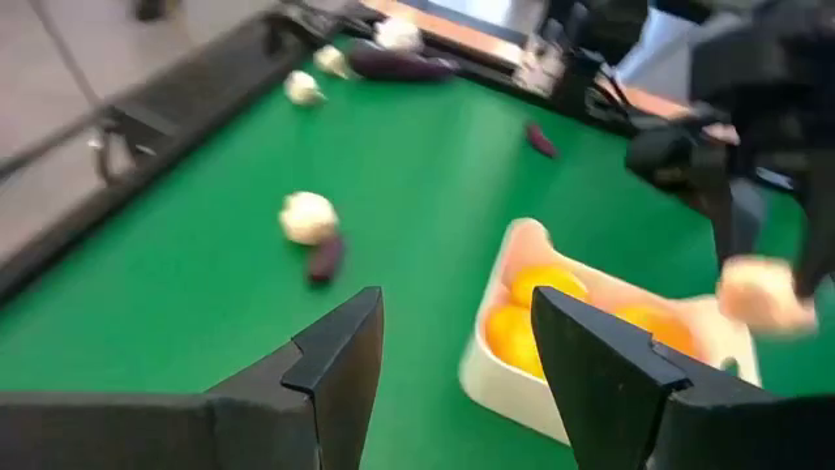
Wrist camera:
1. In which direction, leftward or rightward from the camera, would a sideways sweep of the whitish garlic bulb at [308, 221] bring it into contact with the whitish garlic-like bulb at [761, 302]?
rightward
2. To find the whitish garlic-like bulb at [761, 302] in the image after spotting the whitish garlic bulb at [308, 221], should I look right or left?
right
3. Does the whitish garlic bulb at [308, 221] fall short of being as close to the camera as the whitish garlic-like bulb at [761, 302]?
yes
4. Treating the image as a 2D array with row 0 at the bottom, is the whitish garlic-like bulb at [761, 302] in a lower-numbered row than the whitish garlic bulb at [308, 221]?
yes
